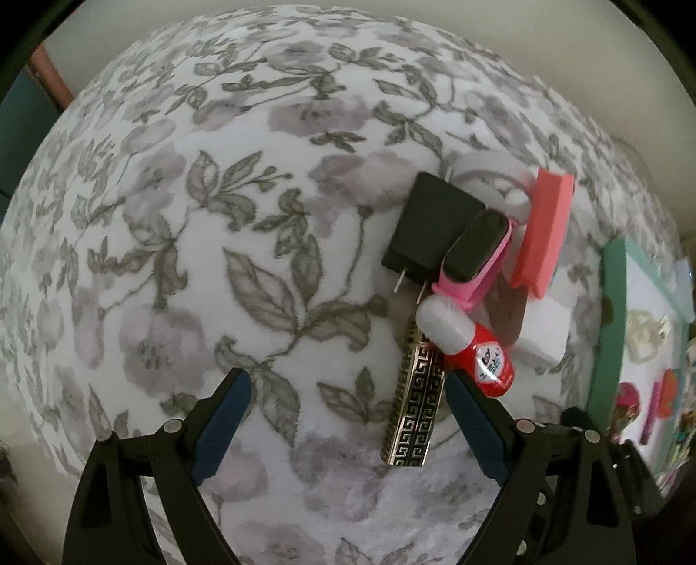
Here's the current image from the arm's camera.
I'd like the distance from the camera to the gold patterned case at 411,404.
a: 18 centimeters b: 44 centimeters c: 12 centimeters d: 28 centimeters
c: 12 centimeters
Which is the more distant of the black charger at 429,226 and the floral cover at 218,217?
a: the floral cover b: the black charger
a: the floral cover
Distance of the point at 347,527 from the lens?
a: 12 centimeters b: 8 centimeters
a: 12 centimeters
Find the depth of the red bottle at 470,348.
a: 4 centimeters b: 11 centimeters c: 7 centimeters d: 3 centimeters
b: 11 centimeters
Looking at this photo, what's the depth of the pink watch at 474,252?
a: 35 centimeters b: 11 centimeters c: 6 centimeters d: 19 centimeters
b: 11 centimeters
